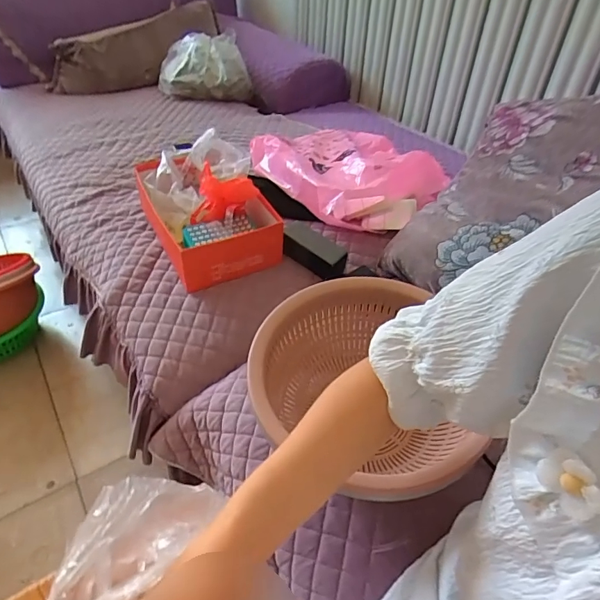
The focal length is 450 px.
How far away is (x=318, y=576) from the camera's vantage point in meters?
0.515

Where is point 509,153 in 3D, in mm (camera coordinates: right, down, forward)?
(353, -247, 753)

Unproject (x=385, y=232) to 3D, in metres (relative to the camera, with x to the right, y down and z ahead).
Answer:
(0.175, -0.137, 0.910)

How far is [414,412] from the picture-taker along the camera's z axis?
1.244 ft

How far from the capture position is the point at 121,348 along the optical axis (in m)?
0.763

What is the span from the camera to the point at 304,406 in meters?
0.632

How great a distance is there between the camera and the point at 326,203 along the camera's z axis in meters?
0.839

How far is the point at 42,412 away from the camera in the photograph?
1.080 metres

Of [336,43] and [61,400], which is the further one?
[336,43]

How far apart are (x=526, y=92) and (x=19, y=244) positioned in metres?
1.684

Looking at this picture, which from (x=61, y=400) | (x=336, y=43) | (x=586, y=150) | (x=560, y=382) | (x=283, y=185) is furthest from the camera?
(x=336, y=43)

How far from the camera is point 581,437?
0.846ft

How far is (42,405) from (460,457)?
3.379 ft

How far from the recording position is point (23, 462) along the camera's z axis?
3.293 feet

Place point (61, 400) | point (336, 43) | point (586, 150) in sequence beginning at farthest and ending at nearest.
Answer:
point (336, 43) > point (61, 400) > point (586, 150)

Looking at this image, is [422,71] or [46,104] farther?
[46,104]

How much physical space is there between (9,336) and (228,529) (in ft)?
3.657

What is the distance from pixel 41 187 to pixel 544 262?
1207 millimetres

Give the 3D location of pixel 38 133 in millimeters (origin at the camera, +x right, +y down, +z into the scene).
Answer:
(-749, -476, 1277)

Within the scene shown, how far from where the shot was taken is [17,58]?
1474 millimetres

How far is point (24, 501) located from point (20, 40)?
5.204ft

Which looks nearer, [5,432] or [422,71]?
[5,432]

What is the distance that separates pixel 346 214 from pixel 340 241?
0.055 m
